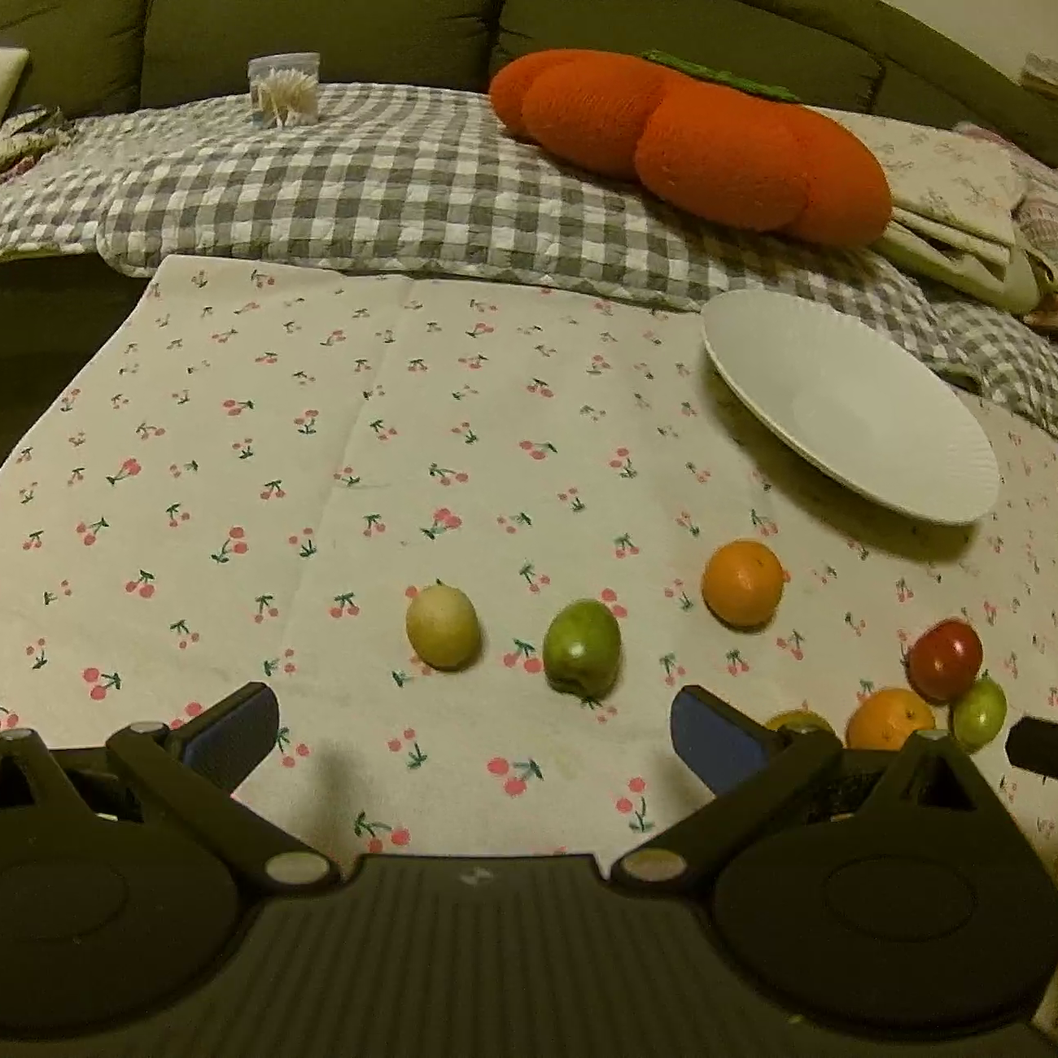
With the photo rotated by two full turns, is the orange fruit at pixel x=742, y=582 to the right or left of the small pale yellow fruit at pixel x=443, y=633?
right
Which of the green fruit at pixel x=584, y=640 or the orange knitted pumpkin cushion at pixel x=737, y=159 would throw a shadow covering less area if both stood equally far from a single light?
the green fruit
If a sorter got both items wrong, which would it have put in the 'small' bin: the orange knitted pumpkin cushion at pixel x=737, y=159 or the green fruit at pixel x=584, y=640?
the orange knitted pumpkin cushion
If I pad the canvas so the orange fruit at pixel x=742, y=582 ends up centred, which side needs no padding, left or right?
left
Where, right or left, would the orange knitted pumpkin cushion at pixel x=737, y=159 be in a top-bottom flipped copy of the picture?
right
